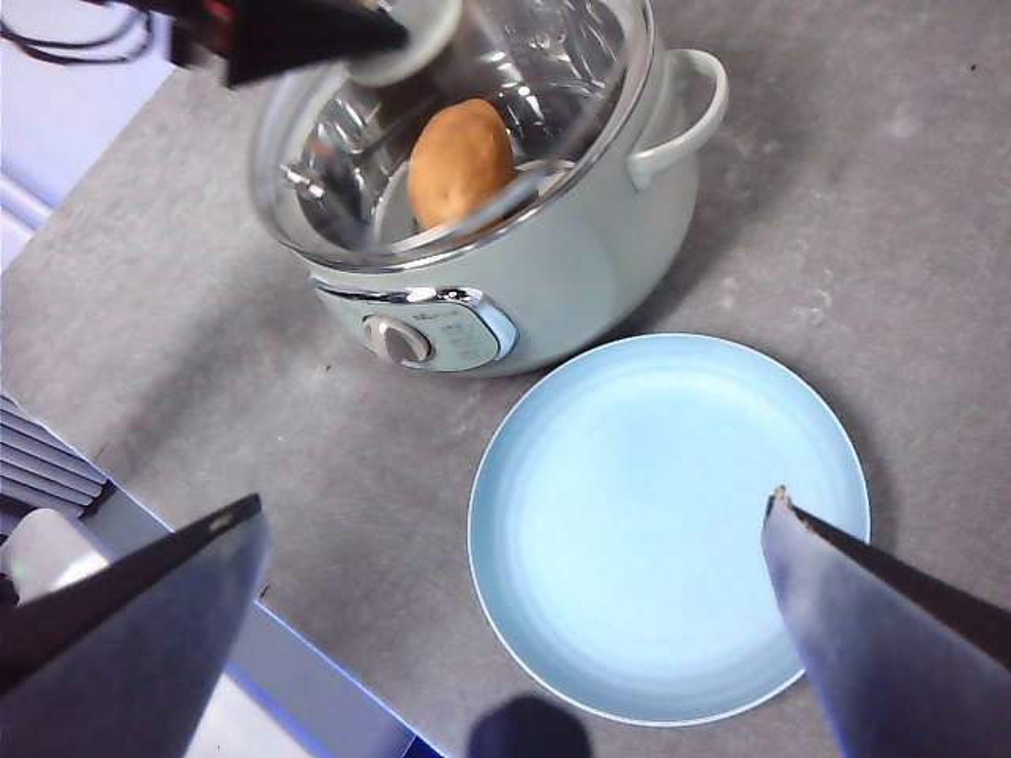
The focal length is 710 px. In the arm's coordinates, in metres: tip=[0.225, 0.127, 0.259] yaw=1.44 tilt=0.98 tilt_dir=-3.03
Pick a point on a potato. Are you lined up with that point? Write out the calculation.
Potato: pixel (458, 160)
Spot straight below the gripper: (684, 704)
Gap right in the image: about -0.083 m
Gap up in the image: about 0.276 m
Image right, in the arm's axes = (cos(yaw), sin(yaw)) = (cos(1.44), sin(1.44)) = (0.130, 0.991)
Image up, in the arm's axes = (-sin(yaw), cos(yaw)) = (-0.991, 0.130)
Move = gap right * image right + gap up * image up = -0.083 * (0.130, 0.991) + 0.276 * (-0.991, 0.130) = (-0.284, -0.046) m
New position = tip + move = (0.225, 0.127) + (-0.284, -0.046) = (-0.059, 0.081) m
Distance to move = sqrt((-0.284)^2 + (-0.046)^2) = 0.288 m
Lined up (within 0.02 m)? 0.288 >= 0.02, so no
